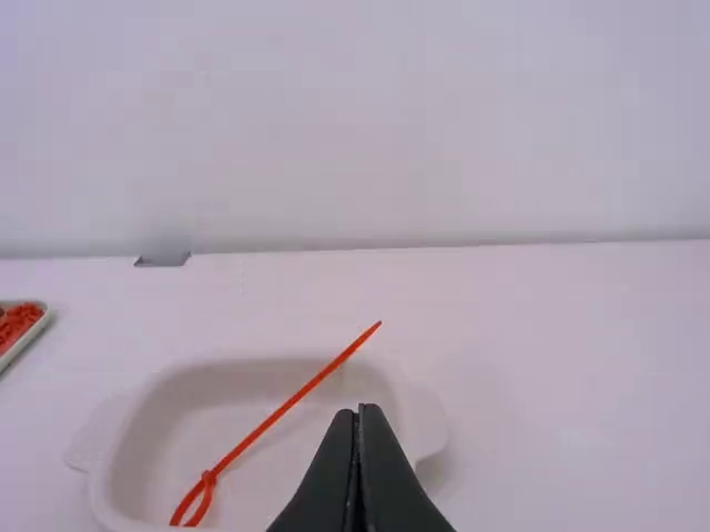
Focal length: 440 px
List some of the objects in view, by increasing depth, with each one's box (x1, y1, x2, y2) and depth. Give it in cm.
- white baking dish: [65, 352, 447, 532], 29.1 cm
- white baking dish: [0, 300, 51, 372], 41.3 cm
- tray with red items: [0, 300, 49, 371], 42.8 cm

